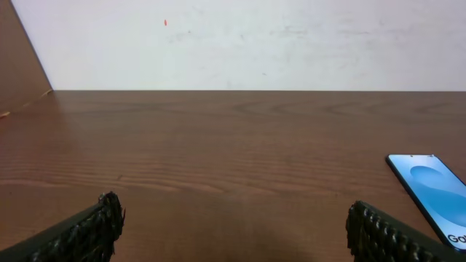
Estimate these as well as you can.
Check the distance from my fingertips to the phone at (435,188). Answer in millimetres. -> 344 millimetres
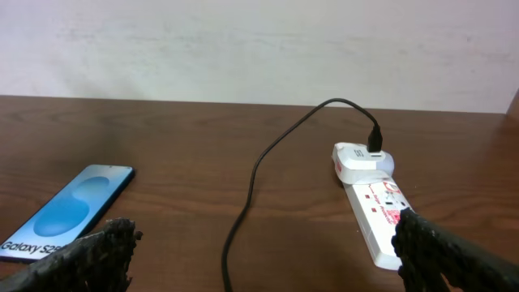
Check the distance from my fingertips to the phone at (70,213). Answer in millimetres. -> 305 millimetres
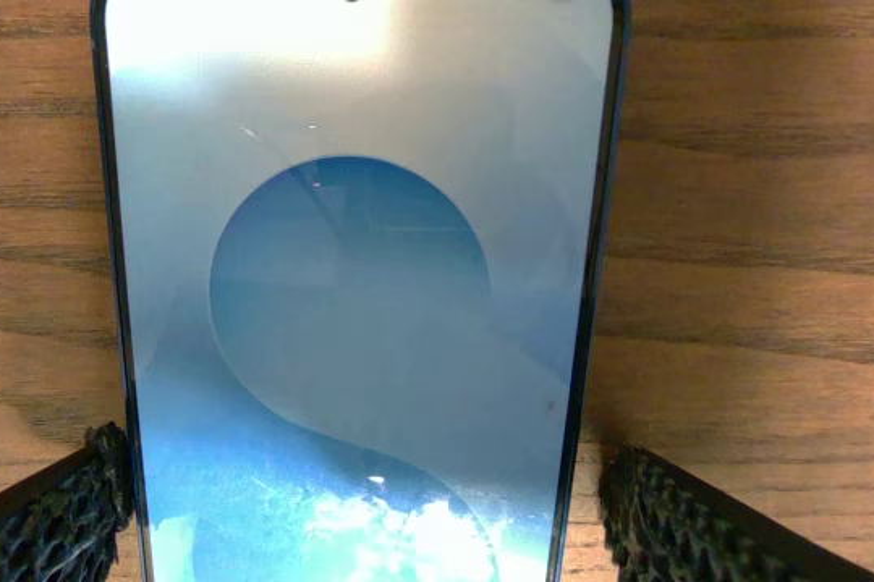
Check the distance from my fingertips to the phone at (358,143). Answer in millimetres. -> 58 millimetres
